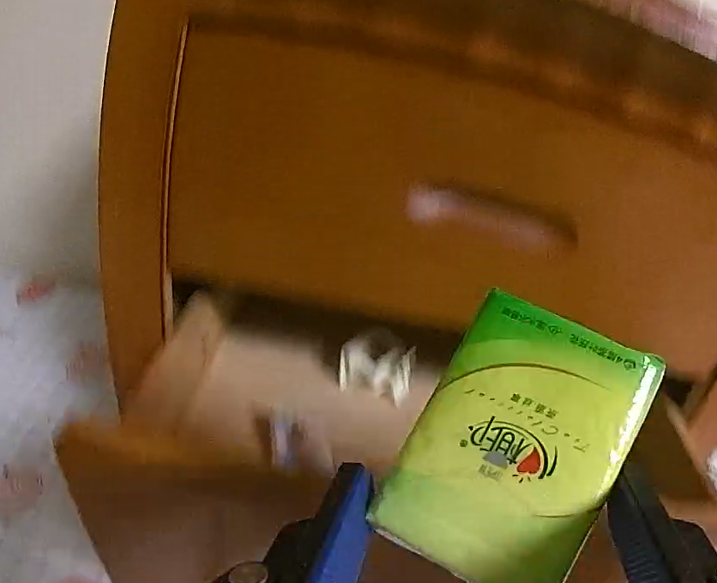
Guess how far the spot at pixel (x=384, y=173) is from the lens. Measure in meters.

0.271 m

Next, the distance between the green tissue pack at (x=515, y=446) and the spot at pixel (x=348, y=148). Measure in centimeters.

19.7 cm

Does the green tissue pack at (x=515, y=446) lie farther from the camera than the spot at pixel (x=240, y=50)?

no

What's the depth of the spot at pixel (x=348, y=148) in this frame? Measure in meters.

0.266 m

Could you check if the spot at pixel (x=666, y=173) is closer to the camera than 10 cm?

no

